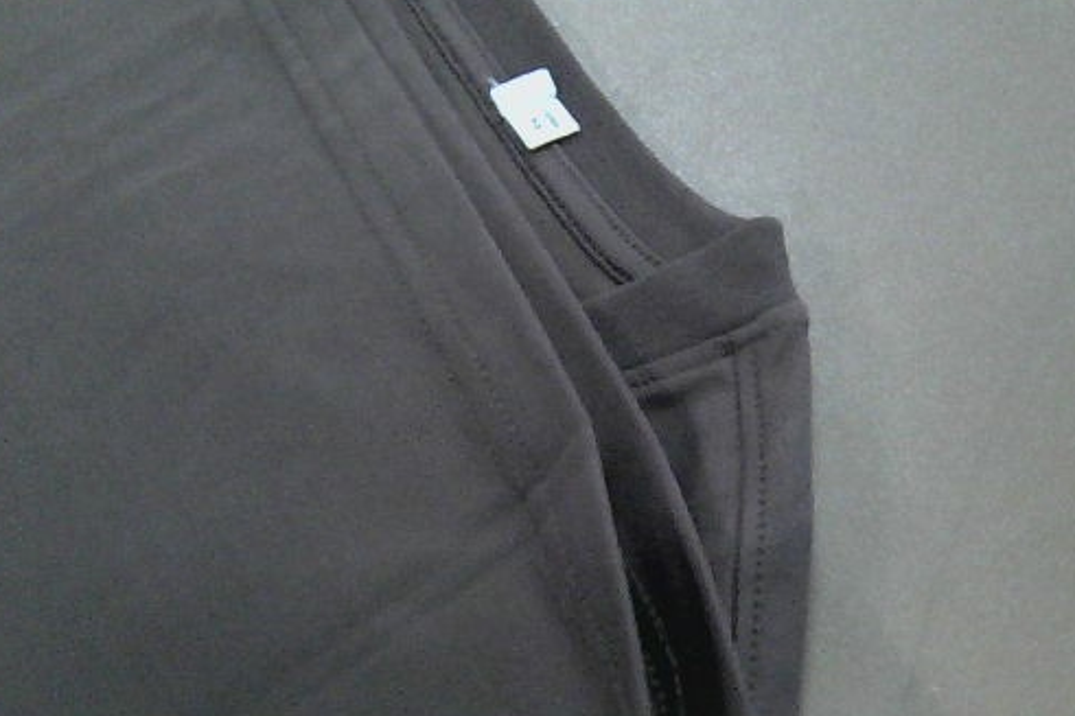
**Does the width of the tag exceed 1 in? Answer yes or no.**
No

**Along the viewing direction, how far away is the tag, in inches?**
8.5 in

